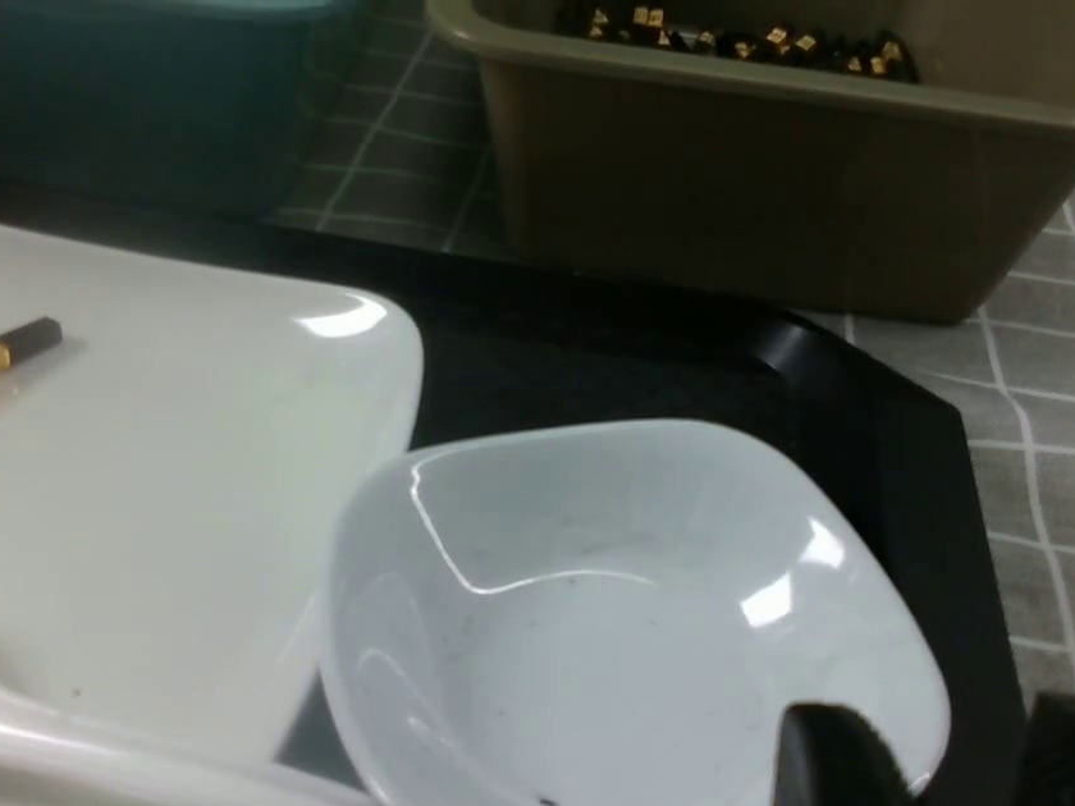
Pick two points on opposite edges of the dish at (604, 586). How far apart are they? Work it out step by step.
True span: about 13.3 cm
Edges: (327, 696), (917, 629)
Span in the image = sqrt((917 - 327)^2 + (696 - 629)^2) = 594 px
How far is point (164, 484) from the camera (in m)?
0.31
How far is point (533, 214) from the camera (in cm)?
41.0
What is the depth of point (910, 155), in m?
0.36
